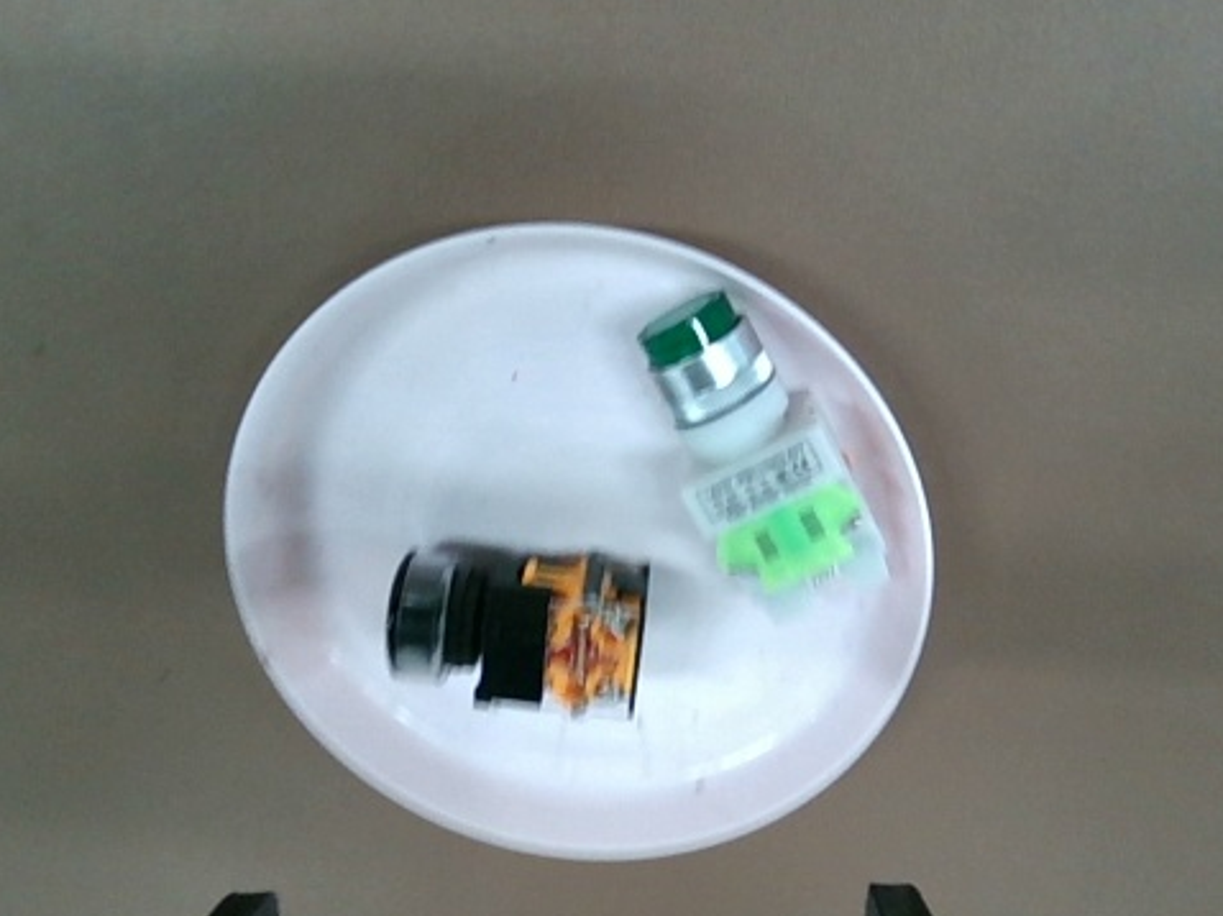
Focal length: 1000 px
i wonder if the white plate is wider than 10 inches
(Y/N)
Answer: N
